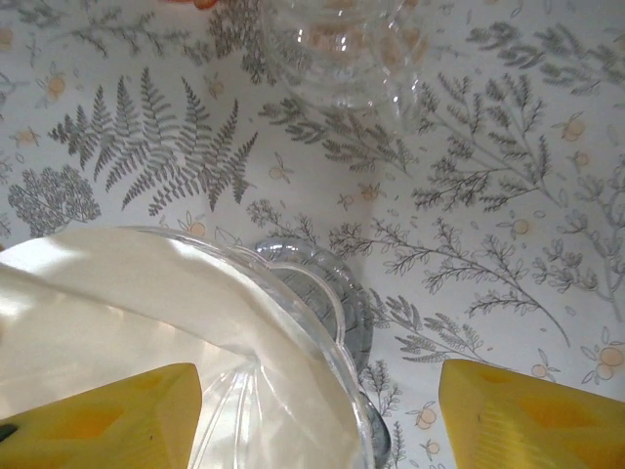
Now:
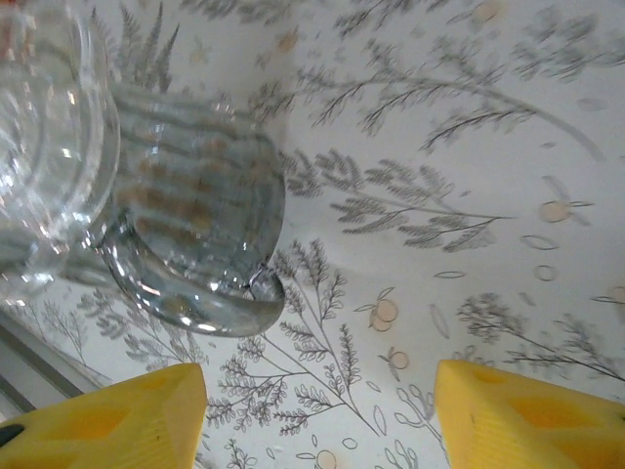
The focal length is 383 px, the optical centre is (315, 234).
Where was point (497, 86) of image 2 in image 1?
[520, 282]
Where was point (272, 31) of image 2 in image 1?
[356, 178]
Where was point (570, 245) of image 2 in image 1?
hidden
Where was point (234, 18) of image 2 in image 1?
[319, 149]
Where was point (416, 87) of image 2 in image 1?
[468, 266]
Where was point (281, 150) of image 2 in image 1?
[357, 285]
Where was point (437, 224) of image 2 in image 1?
hidden
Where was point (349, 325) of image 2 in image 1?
[400, 423]
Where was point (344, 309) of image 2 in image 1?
[398, 411]
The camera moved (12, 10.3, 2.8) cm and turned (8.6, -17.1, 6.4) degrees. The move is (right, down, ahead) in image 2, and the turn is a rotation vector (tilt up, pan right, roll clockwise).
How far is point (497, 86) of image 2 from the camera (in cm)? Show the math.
Match in image 1: (520, 282)
Lens distortion: small
Corrected for the turn = (520, 282) rotated by (-8.6, 17.1, -6.4) degrees = (722, 325)
Disparity in y = 325 - 86 = 239 px
Pixels from centre = 325 - 234 = 91 px
Depth = (focal length * move down - pixels from centre * move ahead) / disparity = (383 * 10.3 - 91 * 2.8) / 239 = (3944.9 - 254.8) / 239 = 3690.1 / 239 = 15.4 cm
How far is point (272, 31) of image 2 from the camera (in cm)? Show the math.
Match in image 1: (356, 178)
Lens distortion: small
Corrected for the turn = (356, 178) rotated by (-8.6, 17.1, -6.4) degrees = (474, 223)
Disparity in x = 474 - 272 = 202 px
Pixels from centre = 474 - 315 = 159 px
Depth = (focal length * move right - pixels from centre * move ahead) / disparity = (383 * 12 - 159 * 2.8) / 202 = (4596 - 445.2) / 202 = 4150.8 / 202 = 20.5 cm
